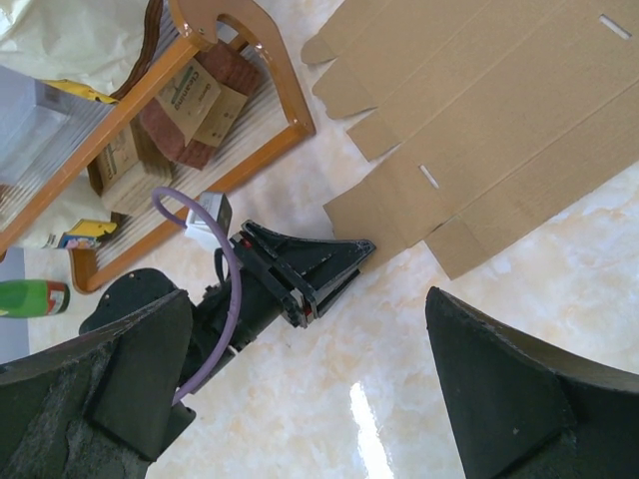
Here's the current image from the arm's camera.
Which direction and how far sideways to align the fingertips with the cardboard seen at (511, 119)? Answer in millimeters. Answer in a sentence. The sideways correction needed to align the end effector with the cardboard seen at (511, 119) is 169 millimeters to the right.
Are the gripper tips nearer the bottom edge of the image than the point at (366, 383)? No.
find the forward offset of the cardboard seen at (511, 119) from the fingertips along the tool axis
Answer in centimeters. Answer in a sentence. To be level with the cardboard seen at (511, 119), the gripper must still advance 21.3 centimeters.
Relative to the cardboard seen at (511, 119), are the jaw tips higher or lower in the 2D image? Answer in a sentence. The jaw tips are lower in the 2D image.
